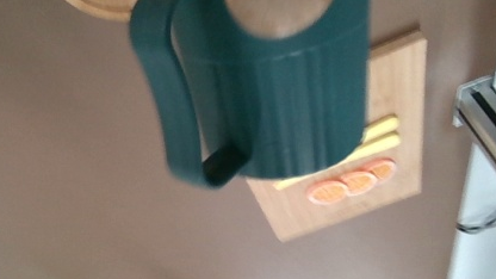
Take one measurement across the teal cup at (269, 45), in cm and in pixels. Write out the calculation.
Real size ≈ 7.3 cm
Endpoints: (141, 63), (367, 32)
Size in the image = sqrt((367 - 141)^2 + (63 - 32)^2) = 228 px
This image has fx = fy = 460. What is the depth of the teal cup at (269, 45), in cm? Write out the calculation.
Distance from the camera = focal length * real size / size in the image = 460 * 7.3 / 228 = 14.7 cm
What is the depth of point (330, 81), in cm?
15.1
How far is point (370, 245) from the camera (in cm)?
90.5
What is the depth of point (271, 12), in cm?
10.5
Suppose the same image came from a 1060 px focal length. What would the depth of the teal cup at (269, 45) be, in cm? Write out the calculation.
Distance from the camera = focal length * real size / size in the image = 1060 * 7.3 / 228 = 33.9 cm
